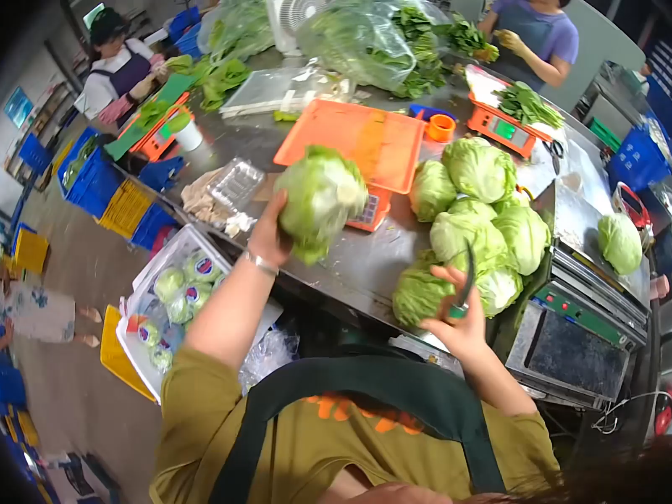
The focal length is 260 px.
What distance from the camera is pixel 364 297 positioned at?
0.54 metres

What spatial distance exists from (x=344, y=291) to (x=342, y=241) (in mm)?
115

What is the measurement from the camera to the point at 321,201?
315 millimetres

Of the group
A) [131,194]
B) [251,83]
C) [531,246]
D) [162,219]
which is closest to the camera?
[531,246]

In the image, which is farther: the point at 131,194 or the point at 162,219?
the point at 162,219

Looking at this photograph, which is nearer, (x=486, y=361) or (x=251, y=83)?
(x=486, y=361)

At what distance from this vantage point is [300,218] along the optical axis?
32.3 cm

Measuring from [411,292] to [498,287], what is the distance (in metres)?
0.18

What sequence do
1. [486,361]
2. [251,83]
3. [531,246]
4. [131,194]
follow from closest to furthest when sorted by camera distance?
1. [486,361]
2. [531,246]
3. [251,83]
4. [131,194]

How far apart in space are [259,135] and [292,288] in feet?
2.43

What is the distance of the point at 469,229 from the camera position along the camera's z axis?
37.5 centimetres

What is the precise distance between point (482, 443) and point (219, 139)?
3.271ft

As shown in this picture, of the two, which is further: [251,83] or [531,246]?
[251,83]

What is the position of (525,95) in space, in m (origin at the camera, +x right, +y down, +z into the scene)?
(0.577, -0.493, 0.524)

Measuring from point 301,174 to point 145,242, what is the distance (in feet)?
5.18

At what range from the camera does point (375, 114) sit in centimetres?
57.0

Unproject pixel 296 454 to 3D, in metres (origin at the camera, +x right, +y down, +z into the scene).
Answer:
(-0.041, 0.192, 0.186)

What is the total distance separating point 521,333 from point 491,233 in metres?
0.22

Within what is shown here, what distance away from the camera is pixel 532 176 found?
63.7 centimetres

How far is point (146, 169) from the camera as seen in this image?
0.68 m

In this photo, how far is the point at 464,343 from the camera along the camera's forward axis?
286mm

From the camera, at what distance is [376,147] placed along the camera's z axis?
21.52 inches

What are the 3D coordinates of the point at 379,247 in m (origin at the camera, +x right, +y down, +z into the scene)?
(0.100, -0.010, 0.585)
